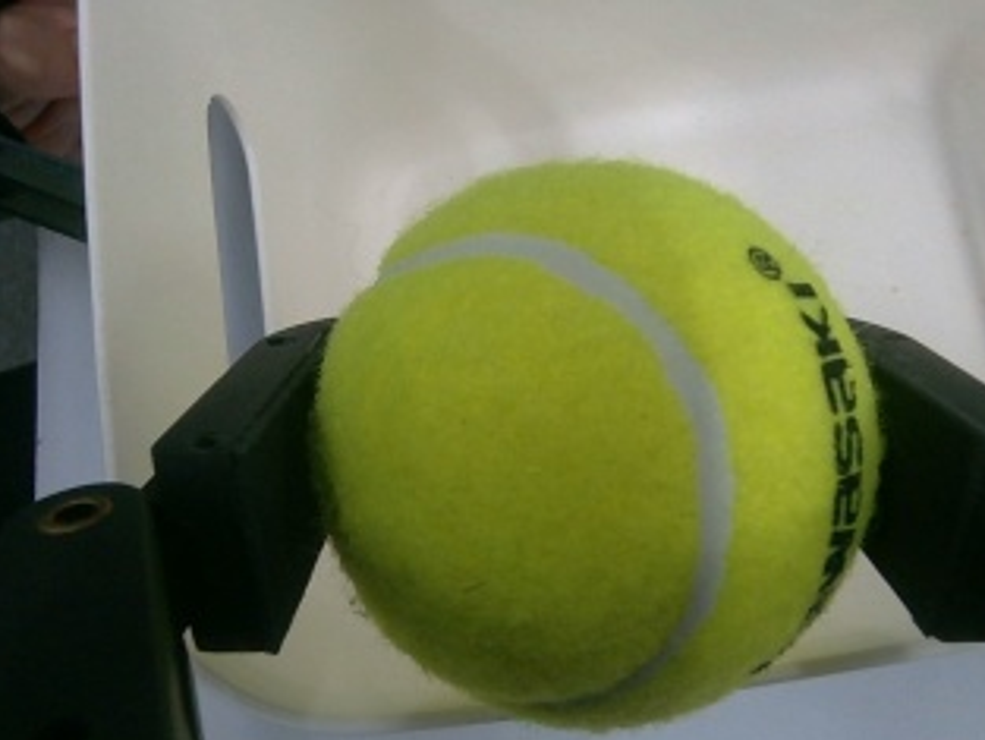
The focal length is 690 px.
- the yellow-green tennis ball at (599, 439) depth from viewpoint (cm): 5.6
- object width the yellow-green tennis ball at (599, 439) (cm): 5.4
